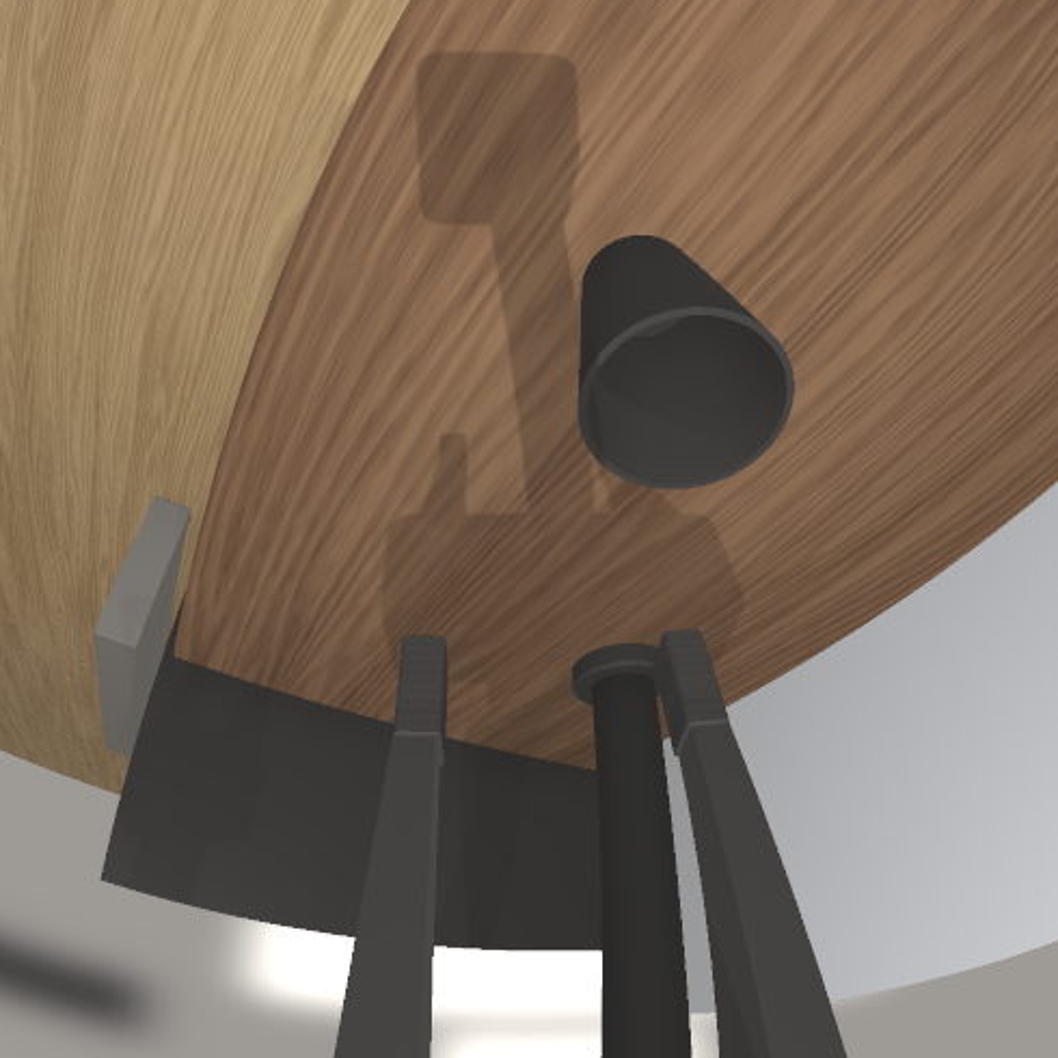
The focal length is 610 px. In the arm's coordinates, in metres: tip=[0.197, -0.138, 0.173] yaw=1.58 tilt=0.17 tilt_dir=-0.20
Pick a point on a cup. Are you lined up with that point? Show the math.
Cup: pixel (674, 370)
Spot straight below the gripper: (526, 279)
Offset right in the picture ≈ 0.068 m
Offset up in the picture ≈ -0.028 m
Picture right, in the arm's axes = (cos(yaw), sin(yaw)) = (cos(1.58), sin(1.58)) = (-0.009, 1.000)
Picture up, in the arm's axes = (-sin(yaw), cos(yaw)) = (-1.000, -0.009)
Move = offset right × picture right + offset up × picture up = 0.068 × (-0.009, 1.000) + (-0.028) × (-1.000, -0.009) = (0.027, 0.068) m
New position = tip + move = (0.197, -0.138) + (0.027, 0.068) = (0.224, -0.070) m
Length of the move = √(0.027² + 0.068²) = 0.073 m
Lined up (within 0.02 m)? 0.073 ≥ 0.02, so no
